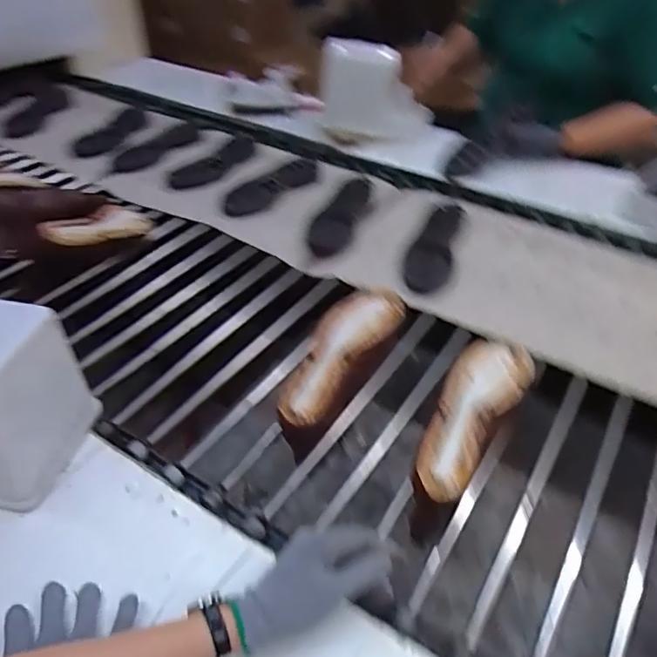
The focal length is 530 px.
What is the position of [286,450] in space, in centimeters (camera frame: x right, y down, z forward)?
(-6.1, 17.4, 75.7)

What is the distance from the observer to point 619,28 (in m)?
1.045

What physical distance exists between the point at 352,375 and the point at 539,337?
36.0 cm

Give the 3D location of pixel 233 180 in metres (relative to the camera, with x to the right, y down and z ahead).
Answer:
(-0.201, -0.311, 1.110)

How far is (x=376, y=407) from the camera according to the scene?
35.75 inches

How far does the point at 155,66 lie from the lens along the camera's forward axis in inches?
63.12

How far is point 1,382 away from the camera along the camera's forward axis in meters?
0.472

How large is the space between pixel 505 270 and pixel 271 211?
45.3cm

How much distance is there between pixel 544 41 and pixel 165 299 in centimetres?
93.2

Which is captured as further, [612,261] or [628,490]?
[612,261]

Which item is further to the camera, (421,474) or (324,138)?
(324,138)

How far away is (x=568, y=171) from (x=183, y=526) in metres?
1.036

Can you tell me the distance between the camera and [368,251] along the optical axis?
2.985 feet

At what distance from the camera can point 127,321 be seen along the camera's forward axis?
80.9 centimetres

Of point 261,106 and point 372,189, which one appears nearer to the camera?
point 372,189

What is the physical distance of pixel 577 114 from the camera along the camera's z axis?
1.208 m

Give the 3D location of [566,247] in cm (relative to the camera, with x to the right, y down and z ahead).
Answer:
(42.9, -14.7, 95.0)

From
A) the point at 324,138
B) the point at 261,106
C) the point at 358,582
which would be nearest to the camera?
the point at 358,582

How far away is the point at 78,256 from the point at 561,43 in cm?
103.0

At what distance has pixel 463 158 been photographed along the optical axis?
113.3cm

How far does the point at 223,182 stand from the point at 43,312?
2.184 feet

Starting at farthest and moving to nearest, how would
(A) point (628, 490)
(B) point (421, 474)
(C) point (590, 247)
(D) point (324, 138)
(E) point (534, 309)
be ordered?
(D) point (324, 138), (C) point (590, 247), (E) point (534, 309), (A) point (628, 490), (B) point (421, 474)

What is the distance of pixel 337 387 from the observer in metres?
0.650
